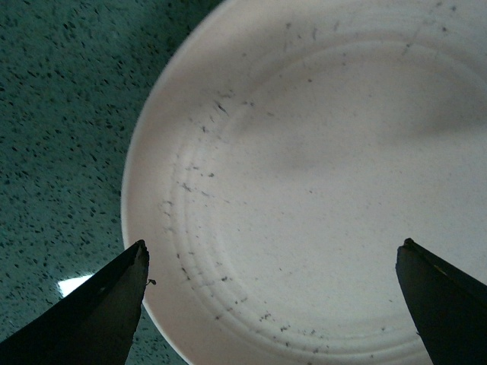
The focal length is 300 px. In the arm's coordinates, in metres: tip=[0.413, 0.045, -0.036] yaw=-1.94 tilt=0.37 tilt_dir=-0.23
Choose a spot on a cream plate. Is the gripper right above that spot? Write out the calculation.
Cream plate: pixel (310, 136)
Where the gripper would land: (265, 213)
Offset right in the picture ≈ 0.019 m
Offset up in the picture ≈ 0.039 m
Picture right, in the arm's axes = (cos(yaw), sin(yaw)) = (cos(-1.94), sin(-1.94)) = (-0.361, -0.933)
Picture up, in the arm's axes = (-sin(yaw), cos(yaw)) = (0.933, -0.361)
Move = offset right · picture right + offset up · picture up = 0.019 · (-0.361, -0.933) + 0.039 · (0.933, -0.361) = (0.030, -0.032) m
Goal = tip + move = (0.413, 0.045) + (0.030, -0.032) = (0.443, 0.013) m
Length of the move = √(0.030² + (-0.032)²) = 0.044 m
Lined up (within 0.02 m)? 0.044 ≥ 0.02, so no
